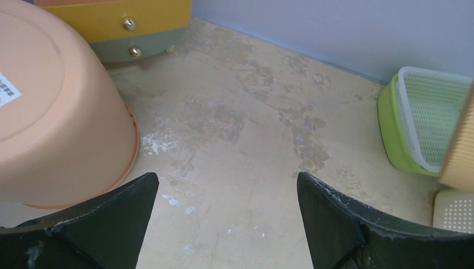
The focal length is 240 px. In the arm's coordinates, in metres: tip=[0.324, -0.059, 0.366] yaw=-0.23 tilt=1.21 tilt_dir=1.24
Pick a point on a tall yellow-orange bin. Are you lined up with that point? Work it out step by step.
Tall yellow-orange bin: pixel (129, 29)
Going straight down, the gripper lands at: (188, 209)
Error right in the image ≈ -0.131 m
Error up in the image ≈ 0.285 m
Image right, in the arm's axes = (cos(yaw), sin(yaw)) = (cos(-0.23), sin(-0.23)) = (0.974, -0.228)
Image up, in the arm's axes = (-sin(yaw), cos(yaw)) = (0.228, 0.974)
Move = error right × image right + error up × image up = -0.131 × (0.974, -0.228) + 0.285 × (0.228, 0.974) = (-0.063, 0.307) m
Goal = tip + move = (0.324, -0.059) + (-0.063, 0.307) = (0.261, 0.248) m
Length of the move = √((-0.063)² + 0.307²) = 0.313 m
Lined up (within 0.02 m)? 0.313 ≥ 0.02, so no
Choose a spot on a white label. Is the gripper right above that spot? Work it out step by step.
White label: pixel (10, 93)
Going straight down, the gripper lands at: (188, 209)
Error right in the image ≈ -0.190 m
Error up in the image ≈ 0.087 m
Image right, in the arm's axes = (cos(yaw), sin(yaw)) = (cos(-0.23), sin(-0.23)) = (0.974, -0.228)
Image up, in the arm's axes = (-sin(yaw), cos(yaw)) = (0.228, 0.974)
Move = error right × image right + error up × image up = -0.190 × (0.974, -0.228) + 0.087 × (0.228, 0.974) = (-0.165, 0.128) m
Goal = tip + move = (0.324, -0.059) + (-0.165, 0.128) = (0.159, 0.069) m
Length of the move = √((-0.165)² + 0.128²) = 0.209 m
Lined up (within 0.02 m)? 0.209 ≥ 0.02, so no
